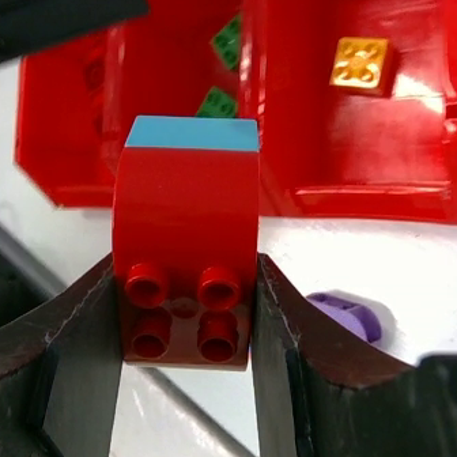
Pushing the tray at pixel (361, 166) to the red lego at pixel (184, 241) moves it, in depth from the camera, closer
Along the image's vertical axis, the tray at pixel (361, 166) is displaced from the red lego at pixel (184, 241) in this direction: up.
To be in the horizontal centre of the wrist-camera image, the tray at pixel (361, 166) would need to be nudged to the left.
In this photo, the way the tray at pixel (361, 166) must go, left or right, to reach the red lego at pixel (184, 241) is left.
